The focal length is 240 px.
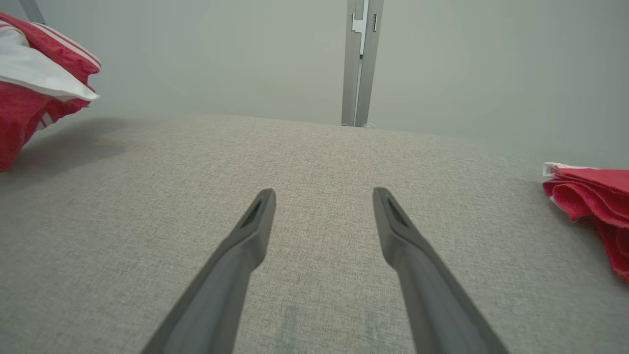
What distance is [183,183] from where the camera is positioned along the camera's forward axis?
0.253m

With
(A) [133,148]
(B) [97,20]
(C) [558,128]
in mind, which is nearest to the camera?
(A) [133,148]

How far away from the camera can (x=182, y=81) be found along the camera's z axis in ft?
2.415

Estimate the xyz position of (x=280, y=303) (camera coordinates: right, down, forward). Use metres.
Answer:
(-0.021, 0.082, 0.156)

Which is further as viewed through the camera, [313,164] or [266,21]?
[266,21]

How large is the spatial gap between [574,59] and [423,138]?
0.440 metres

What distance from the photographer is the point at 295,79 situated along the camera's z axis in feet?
2.145

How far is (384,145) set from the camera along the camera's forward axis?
0.328 m

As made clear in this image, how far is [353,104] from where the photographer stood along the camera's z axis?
660mm

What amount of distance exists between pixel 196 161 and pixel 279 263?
7.05 inches

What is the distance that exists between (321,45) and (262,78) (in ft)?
0.610

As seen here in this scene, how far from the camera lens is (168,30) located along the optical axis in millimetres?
653

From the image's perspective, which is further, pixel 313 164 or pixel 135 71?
pixel 135 71

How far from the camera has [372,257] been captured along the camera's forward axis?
0.597 ft

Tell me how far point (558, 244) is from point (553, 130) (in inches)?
21.70

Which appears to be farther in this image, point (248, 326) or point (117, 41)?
point (117, 41)

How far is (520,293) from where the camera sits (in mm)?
160

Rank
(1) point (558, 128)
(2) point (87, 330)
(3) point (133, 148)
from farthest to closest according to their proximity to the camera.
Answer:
(1) point (558, 128) → (3) point (133, 148) → (2) point (87, 330)

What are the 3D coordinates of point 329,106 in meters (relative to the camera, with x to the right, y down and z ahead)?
(0.043, -0.195, 0.676)

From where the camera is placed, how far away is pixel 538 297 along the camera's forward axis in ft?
0.518

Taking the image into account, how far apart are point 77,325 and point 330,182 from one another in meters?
0.218

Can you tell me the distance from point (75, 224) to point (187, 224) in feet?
0.348

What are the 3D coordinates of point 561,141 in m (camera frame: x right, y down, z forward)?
(0.608, -0.086, 0.571)
